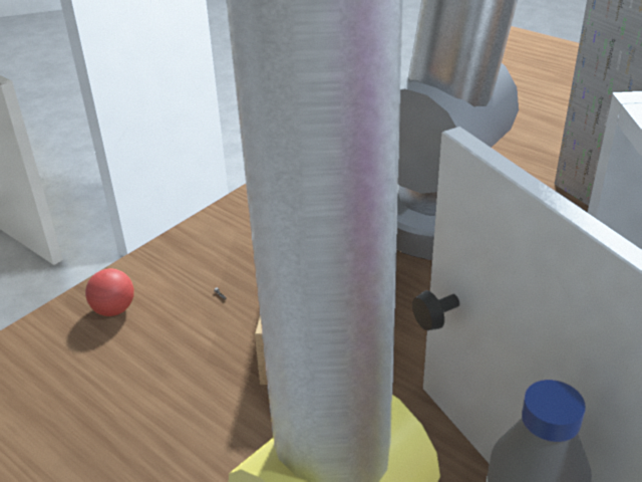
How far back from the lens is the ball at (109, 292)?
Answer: 68.7 cm
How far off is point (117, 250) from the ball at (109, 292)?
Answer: 159.9 cm
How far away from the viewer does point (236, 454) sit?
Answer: 58.6 cm
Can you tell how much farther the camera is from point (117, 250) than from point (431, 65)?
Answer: 155.9 cm
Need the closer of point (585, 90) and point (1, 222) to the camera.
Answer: point (585, 90)
